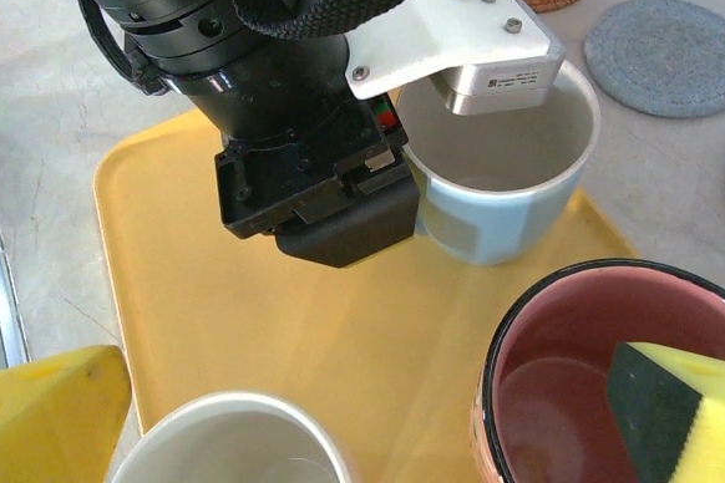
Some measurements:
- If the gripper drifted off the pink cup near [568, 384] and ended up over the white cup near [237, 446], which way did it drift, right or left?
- left
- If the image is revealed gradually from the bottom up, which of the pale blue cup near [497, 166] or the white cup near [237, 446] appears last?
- the pale blue cup
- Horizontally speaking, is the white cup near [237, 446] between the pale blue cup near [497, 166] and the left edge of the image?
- yes
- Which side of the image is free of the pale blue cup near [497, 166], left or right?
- left
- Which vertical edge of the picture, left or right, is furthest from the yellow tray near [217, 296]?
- right
